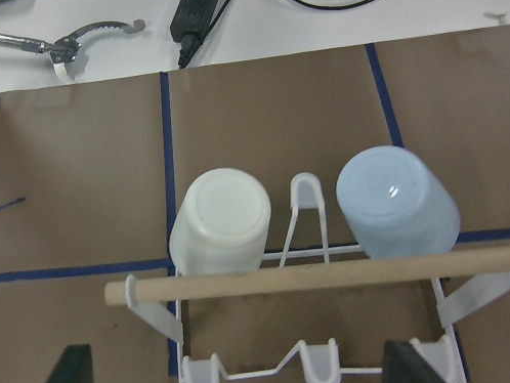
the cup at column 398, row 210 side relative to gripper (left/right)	right
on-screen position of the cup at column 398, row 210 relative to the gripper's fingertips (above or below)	above
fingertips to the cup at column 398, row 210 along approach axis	149 mm
